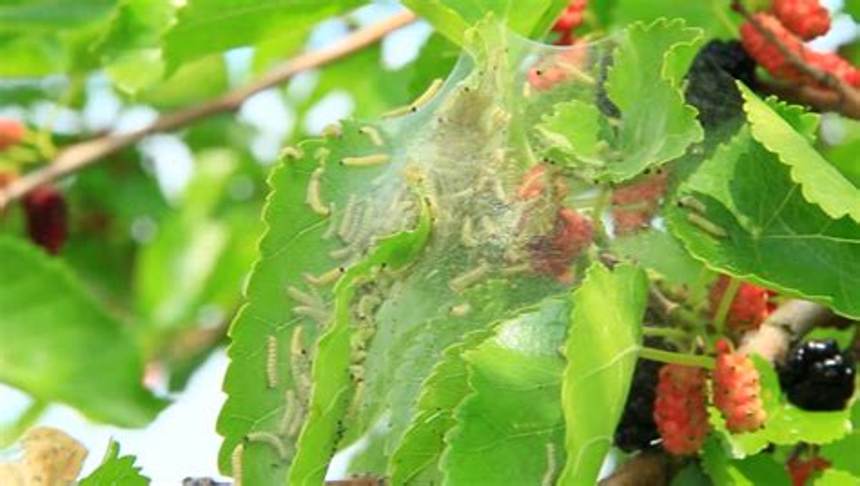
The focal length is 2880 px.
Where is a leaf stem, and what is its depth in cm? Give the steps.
Pixel: (677, 358)
Edge pixels: (639, 352), (713, 363)
Apparent span = √((713 − 639)² + (363 − 352)²) = 75 px
Actual span ≈ 1.8 cm
Depth = focal length × actual span ÷ apparent span = 2880 × 1.8 ÷ 75 = 69.1 cm
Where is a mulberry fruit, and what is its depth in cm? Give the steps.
Pixel: (737, 390)
Edge pixels: (724, 341), (748, 430)
Apparent span = √((748 − 724)² + (430 − 341)²) = 92 px
Actual span ≈ 2.2 cm
Depth = focal length × actual span ÷ apparent span = 2880 × 2.2 ÷ 92 = 68.9 cm
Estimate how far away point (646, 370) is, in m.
0.73
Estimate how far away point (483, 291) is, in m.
0.68
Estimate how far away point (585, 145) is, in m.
0.69
